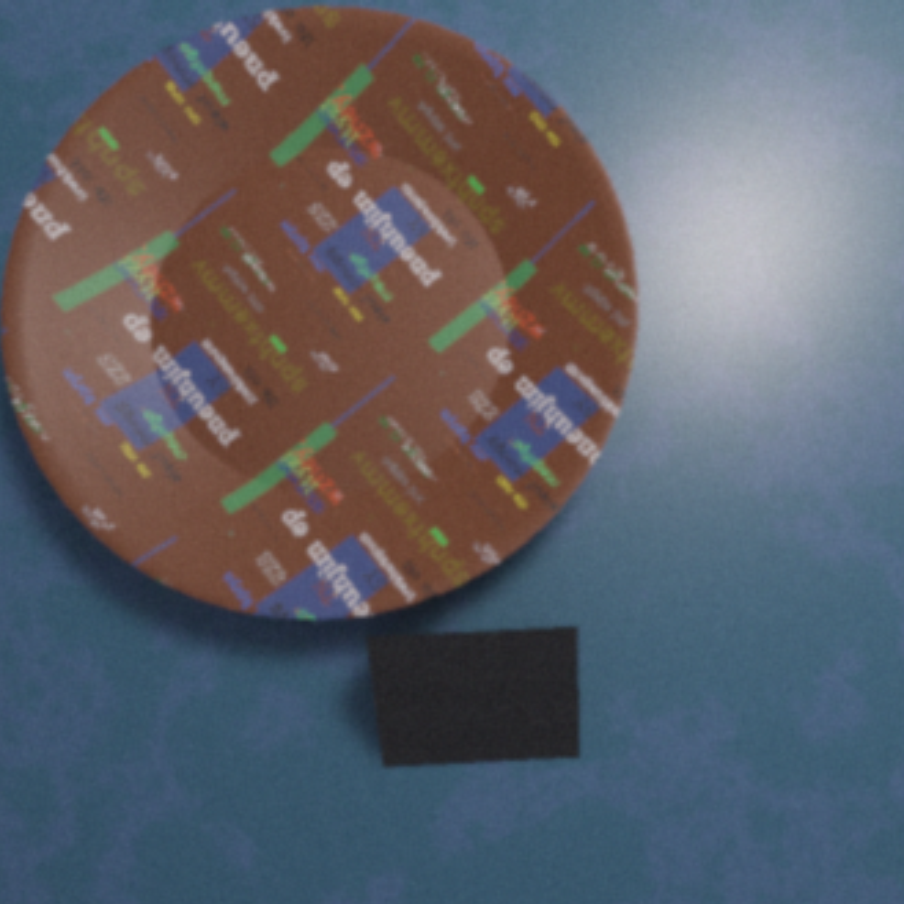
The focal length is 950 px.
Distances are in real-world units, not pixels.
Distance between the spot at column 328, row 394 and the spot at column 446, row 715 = 0.130 metres
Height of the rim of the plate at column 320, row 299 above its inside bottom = 0.019 metres
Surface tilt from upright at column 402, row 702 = 55°
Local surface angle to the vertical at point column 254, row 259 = 90°
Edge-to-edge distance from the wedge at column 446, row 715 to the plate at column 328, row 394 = 0.008 metres
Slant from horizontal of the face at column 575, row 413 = 23°
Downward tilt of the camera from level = 78°
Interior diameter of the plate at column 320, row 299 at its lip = 0.229 metres
